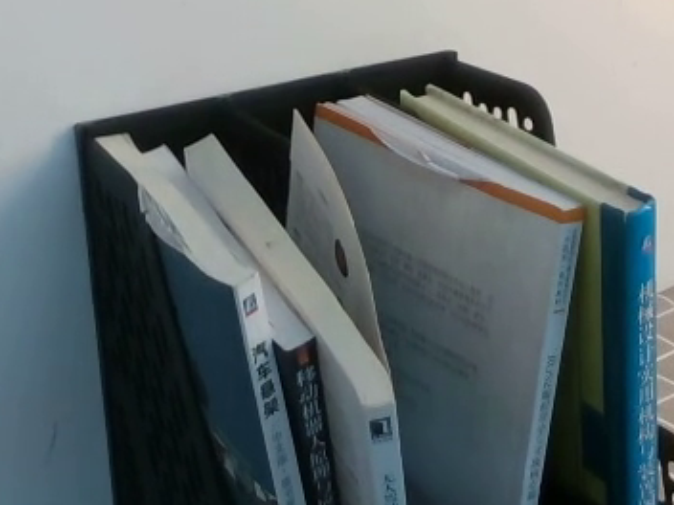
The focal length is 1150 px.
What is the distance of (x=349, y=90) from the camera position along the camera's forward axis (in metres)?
0.691

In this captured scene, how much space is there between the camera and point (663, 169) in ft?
3.052

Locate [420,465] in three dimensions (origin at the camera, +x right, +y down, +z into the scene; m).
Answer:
(0.047, 0.119, 0.643)

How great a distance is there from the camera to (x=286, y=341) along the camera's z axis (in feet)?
1.517

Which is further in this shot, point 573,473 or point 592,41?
point 592,41

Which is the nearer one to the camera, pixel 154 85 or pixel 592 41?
pixel 154 85

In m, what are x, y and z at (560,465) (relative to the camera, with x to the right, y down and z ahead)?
(0.117, 0.112, 0.607)

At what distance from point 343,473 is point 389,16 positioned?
1.050 feet

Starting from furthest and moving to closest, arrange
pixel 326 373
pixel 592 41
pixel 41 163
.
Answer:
pixel 592 41 > pixel 41 163 > pixel 326 373

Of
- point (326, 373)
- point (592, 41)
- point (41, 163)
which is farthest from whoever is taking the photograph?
point (592, 41)

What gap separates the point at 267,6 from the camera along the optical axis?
65.0cm

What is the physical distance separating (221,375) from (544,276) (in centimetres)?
15.3

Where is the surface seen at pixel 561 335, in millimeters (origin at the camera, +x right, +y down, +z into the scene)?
(105, 39, 539)

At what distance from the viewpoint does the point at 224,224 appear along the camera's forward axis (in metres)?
0.516

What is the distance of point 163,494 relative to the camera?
626mm

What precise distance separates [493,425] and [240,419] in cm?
14.5

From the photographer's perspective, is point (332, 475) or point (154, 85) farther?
point (154, 85)

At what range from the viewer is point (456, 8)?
73.5cm

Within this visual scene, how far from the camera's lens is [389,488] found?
0.469 meters

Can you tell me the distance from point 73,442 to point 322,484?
8.94 inches

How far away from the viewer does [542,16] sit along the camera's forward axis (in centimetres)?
78.4

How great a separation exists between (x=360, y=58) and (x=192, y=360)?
0.251m

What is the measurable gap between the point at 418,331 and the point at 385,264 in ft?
0.136
